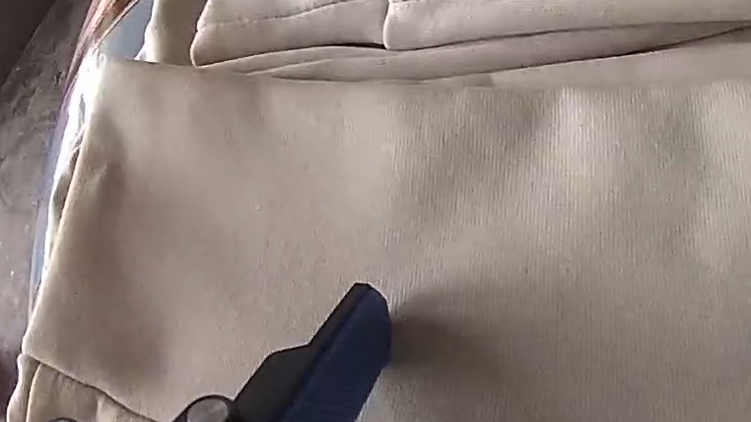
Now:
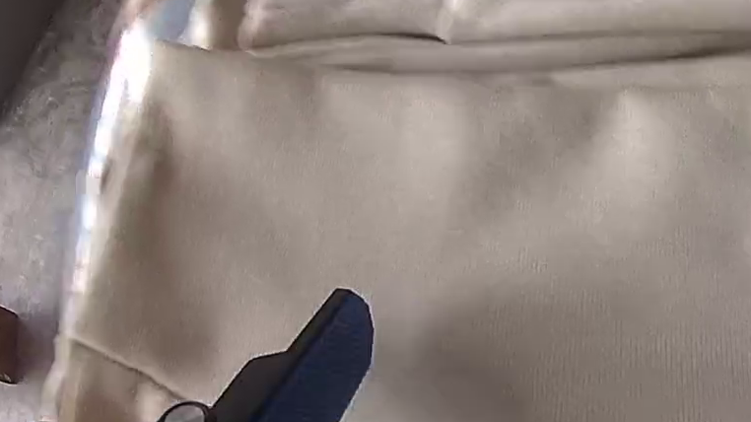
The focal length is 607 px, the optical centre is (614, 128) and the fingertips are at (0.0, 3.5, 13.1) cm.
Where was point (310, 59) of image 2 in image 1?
[256, 71]
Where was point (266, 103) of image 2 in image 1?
[213, 114]
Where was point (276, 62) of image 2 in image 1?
[223, 74]
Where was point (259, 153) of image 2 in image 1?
[207, 164]
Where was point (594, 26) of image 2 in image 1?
[532, 25]
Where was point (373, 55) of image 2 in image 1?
[315, 64]
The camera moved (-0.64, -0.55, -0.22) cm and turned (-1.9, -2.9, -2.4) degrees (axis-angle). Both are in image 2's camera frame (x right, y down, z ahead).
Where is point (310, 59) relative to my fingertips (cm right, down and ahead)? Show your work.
Match in image 1: (256, 71)
Lens distortion: too large to triangulate
Depth ≈ 14.6 cm
Right of the camera ≈ -8.1 cm
Down from the camera ≈ -1.8 cm
From the fingertips = (right, down, depth) − fingertips = (-8.1, -1.8, 14.6) − (0.0, 3.5, 13.1) = (-8.1, -5.3, 1.5) cm
Is that point where the fingertips would close? no
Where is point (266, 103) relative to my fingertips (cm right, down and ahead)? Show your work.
Match in image 1: (213, 114)
Lens distortion: large, but it has little effect on this depth
Without the rotation = (213, 114) rotated by (1.9, 2.9, 2.4) degrees = (256, 79)
Shift in y = 79 − 103 = -24 px
Pixels from centre = 79 − 128 = -49 px
Depth = (focal length × move down − pixels from centre × move ahead) / shift = (607 × (-0.55) − (-49) × (-0.22)) / (-24) = (-333.85 − 10.78) / (-24) = -344.63 / (-24) = 14.4 cm
Right of the camera ≈ -9.4 cm
Down from the camera ≈ -0.7 cm
From the fingertips = (right, down, depth) − fingertips = (-9.4, -0.7, 14.4) − (0.0, 3.5, 13.1) = (-9.4, -4.2, 1.3) cm
Is that point where the fingertips would close? no
